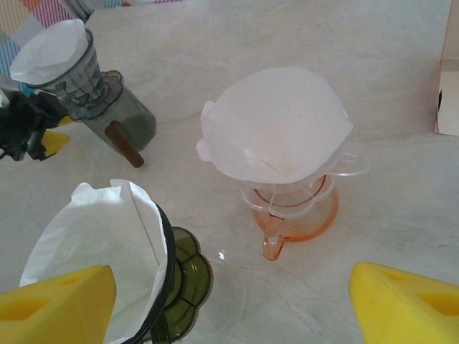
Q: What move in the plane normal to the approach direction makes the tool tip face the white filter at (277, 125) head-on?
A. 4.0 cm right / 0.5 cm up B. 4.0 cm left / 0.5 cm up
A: A
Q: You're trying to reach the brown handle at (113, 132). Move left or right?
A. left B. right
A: A
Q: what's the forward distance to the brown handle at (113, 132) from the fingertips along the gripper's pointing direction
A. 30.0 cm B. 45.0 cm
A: A
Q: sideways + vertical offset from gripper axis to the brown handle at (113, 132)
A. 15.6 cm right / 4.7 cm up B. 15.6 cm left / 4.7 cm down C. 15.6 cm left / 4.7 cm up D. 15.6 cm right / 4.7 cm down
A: B
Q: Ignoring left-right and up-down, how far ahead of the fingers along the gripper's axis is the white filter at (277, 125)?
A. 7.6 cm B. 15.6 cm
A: B
